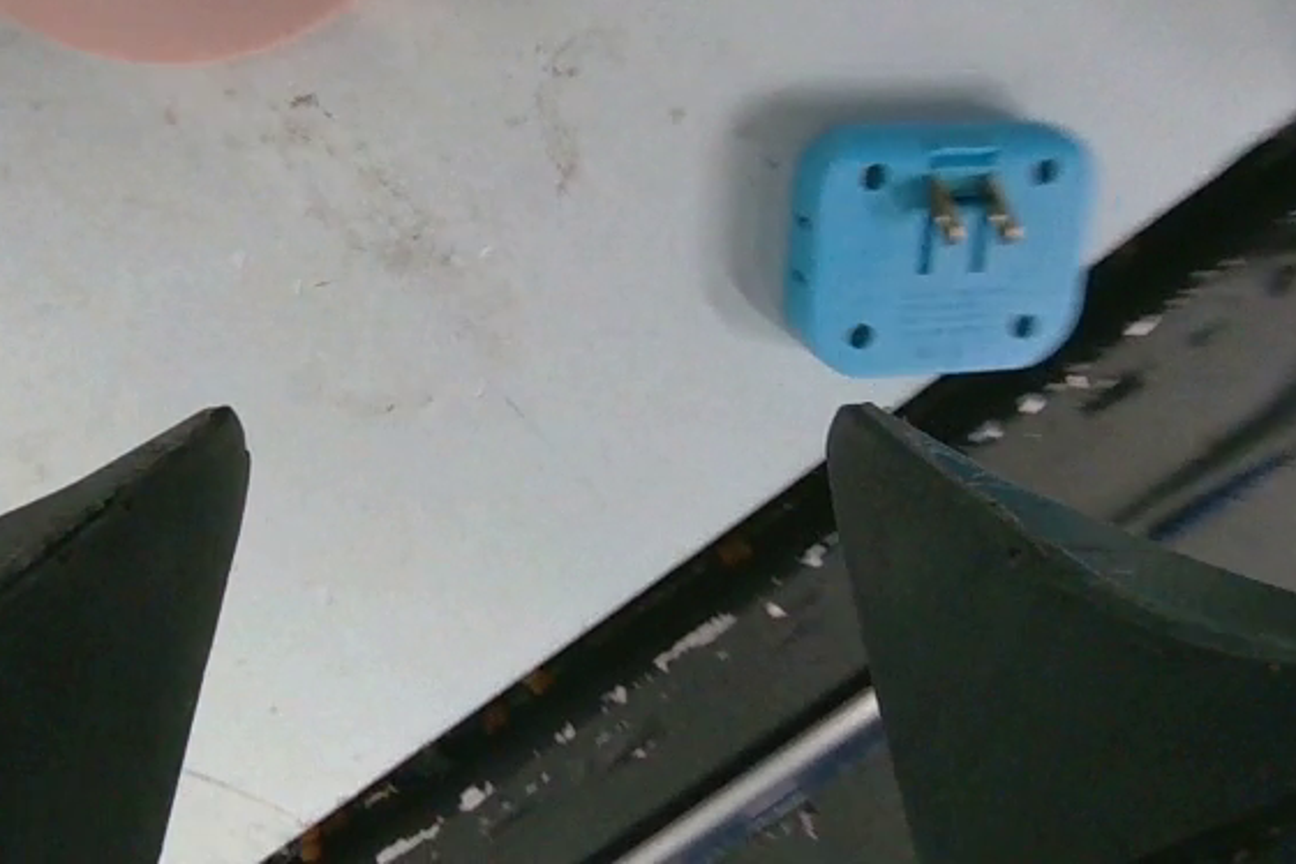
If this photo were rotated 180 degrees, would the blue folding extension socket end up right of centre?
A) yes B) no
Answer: B
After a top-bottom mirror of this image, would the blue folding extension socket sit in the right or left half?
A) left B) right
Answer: B
